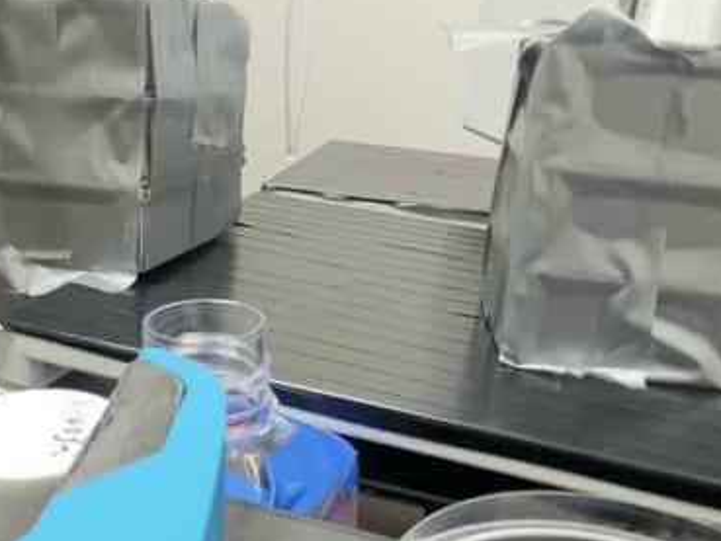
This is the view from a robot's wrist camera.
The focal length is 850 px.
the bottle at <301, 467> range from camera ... 9.3 in
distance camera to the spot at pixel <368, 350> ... 12.2 in
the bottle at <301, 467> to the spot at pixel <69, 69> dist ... 7.7 in
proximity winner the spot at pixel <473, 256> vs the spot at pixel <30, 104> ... the spot at pixel <30, 104>
